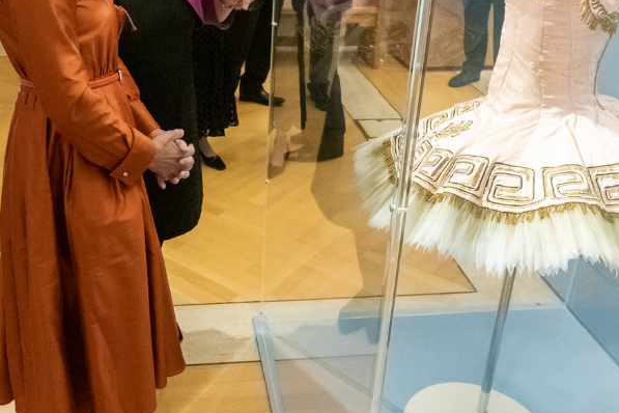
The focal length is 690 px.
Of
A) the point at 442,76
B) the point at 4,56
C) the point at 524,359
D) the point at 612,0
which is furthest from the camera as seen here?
the point at 4,56

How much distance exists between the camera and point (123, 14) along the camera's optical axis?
1.44 m

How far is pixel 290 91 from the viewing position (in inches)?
76.5

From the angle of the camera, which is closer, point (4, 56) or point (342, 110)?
point (342, 110)

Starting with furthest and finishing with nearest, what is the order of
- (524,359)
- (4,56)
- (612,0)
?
(4,56)
(524,359)
(612,0)

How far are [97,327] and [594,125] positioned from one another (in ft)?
3.87

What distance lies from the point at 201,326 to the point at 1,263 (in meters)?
1.05

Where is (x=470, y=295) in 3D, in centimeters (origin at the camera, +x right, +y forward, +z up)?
(54, 256, -30)

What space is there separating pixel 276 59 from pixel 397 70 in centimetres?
106

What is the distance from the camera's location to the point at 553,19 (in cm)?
148

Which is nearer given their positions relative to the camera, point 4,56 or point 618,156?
point 618,156

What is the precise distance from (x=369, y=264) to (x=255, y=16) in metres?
2.27

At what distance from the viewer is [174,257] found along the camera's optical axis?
9.44 feet

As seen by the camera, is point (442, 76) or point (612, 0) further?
point (442, 76)

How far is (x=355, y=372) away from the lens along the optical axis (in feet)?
4.79

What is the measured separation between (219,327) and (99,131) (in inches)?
51.7

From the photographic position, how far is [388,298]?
1223mm

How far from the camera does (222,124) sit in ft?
11.8

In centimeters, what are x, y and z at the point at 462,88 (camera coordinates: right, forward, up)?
(37, 177, 30)

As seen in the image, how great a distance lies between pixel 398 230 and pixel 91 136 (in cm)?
64

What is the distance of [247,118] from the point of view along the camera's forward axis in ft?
13.5

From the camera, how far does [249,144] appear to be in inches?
151

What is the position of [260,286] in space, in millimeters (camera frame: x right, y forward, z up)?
(-199, 2728, -307)
